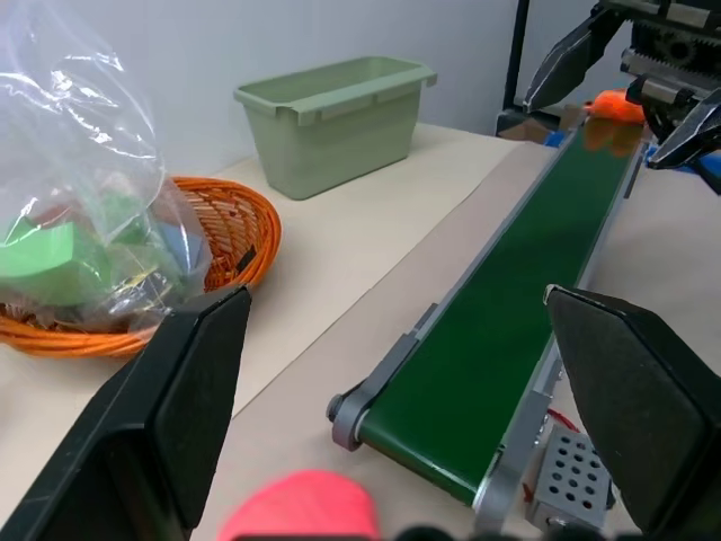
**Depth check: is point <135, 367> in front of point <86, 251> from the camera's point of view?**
Yes

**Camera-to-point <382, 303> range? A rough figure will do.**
0.45 meters

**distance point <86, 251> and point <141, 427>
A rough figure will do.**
0.33 meters

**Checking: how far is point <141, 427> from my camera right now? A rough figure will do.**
0.06 meters

